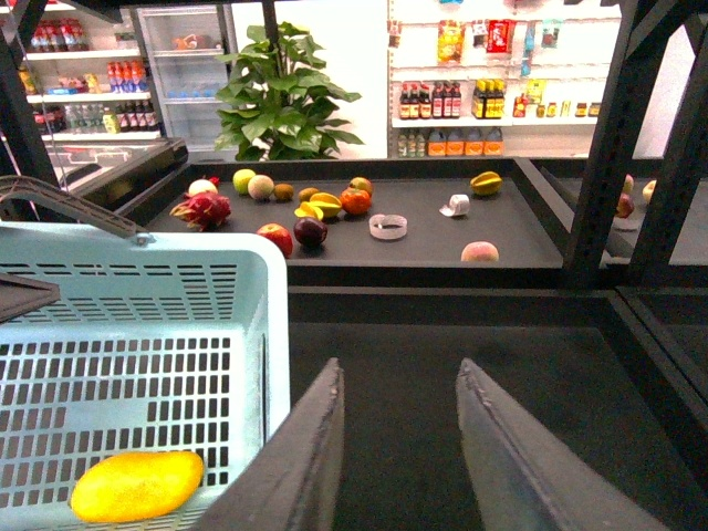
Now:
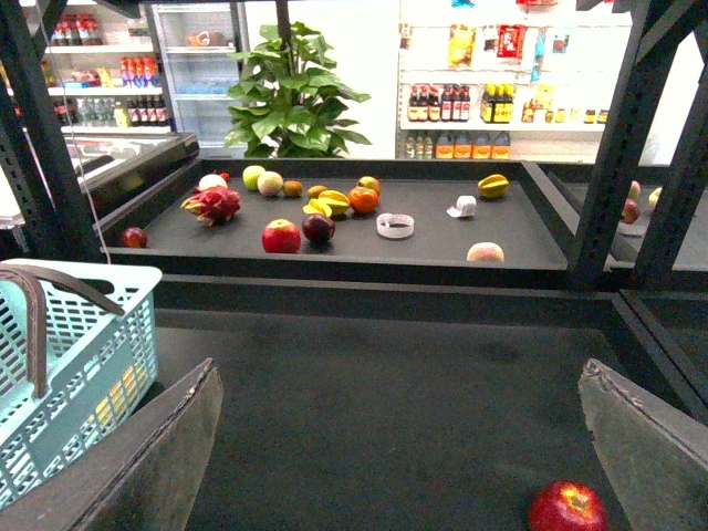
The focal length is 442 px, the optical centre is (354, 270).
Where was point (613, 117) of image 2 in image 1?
[605, 113]
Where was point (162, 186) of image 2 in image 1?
[151, 193]
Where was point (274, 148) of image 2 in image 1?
[265, 151]
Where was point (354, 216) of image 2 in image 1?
[346, 218]
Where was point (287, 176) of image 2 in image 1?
[278, 179]
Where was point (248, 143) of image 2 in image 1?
[239, 146]
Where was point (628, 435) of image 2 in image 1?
on the gripper
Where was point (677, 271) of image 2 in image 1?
[674, 266]
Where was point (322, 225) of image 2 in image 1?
[314, 228]
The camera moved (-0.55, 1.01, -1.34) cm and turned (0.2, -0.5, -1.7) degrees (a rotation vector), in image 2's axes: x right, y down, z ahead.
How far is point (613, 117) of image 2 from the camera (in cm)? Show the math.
Same point in image 1: (605, 113)
Lens distortion: small
Corrected for the turn = (605, 113) rotated by (-0.2, 0.5, 1.7) degrees = (614, 122)
Disparity in y = 122 - 117 = 5 px, too small to triangulate
Estimated depth ≈ 66.4 cm
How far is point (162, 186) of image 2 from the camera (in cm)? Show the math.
Same point in image 1: (151, 193)
Lens distortion: small
Corrected for the turn = (151, 193) rotated by (-0.2, 0.5, 1.7) degrees = (158, 189)
Disparity in x = 158 - 162 = -4 px, too small to triangulate
Estimated depth ≈ 127.2 cm
